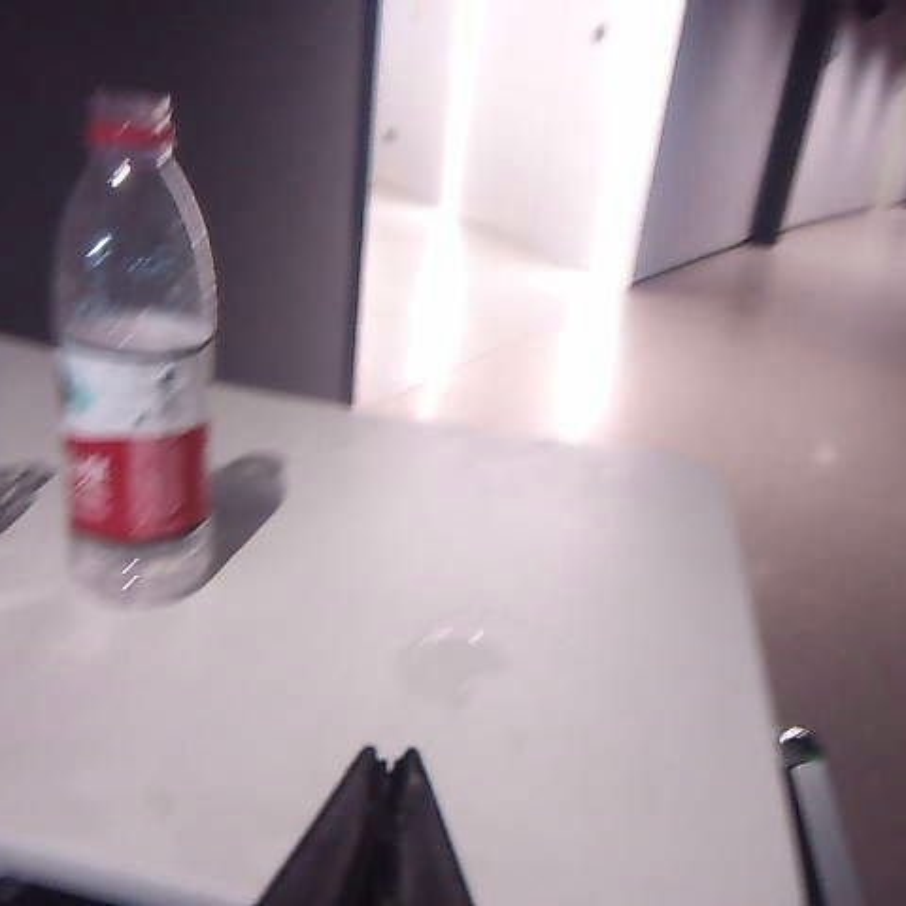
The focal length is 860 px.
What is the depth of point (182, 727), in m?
0.35
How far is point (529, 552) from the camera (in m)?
0.51
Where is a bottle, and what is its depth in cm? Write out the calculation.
Pixel: (134, 282)
Edges: (134, 93), (134, 603)
Size in pixels = 603 - 93 = 510 px
Actual size ≈ 22.9 cm
Depth = focal length * actual size / size in pixels = 860 * 22.9 / 510 = 38.6 cm
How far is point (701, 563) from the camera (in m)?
0.53
